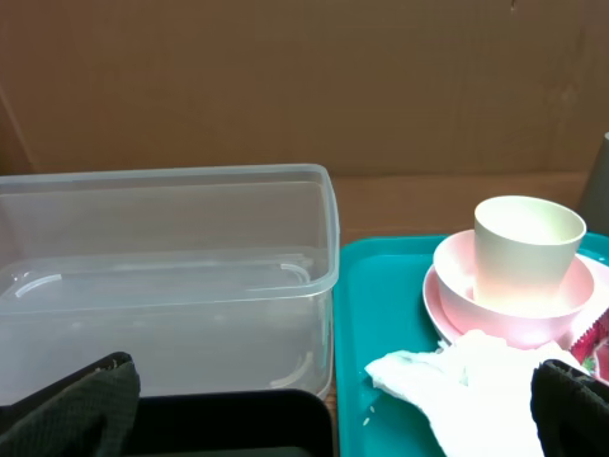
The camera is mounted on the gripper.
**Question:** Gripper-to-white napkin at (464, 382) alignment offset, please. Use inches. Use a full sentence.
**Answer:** To center the white napkin at (464, 382) on the tool axis, the gripper moves 3in right and 5in down.

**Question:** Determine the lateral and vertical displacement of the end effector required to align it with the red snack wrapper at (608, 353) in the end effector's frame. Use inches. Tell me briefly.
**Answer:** It's 7in right and 5in down.

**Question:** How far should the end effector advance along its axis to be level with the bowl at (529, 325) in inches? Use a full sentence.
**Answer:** Projected onto the approach axis, the distance from the fingertips to the bowl at (529, 325) comes to 6in.

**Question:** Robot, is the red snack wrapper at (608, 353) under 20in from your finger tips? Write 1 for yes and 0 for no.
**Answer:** 1

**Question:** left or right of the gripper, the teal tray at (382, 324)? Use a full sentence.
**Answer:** With the gripper as reference, the teal tray at (382, 324) sits to the right.

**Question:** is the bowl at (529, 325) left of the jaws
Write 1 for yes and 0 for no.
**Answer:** 0

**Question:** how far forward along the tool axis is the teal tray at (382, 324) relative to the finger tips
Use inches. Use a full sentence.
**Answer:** Along the tool axis, the teal tray at (382, 324) sits beyond the tool tip by 8in.

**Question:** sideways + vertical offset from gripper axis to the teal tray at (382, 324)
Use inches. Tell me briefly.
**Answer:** Move 1in right and 6in down.

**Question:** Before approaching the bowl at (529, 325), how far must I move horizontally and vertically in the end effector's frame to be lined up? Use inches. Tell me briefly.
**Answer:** It's 5in right and 4in down.

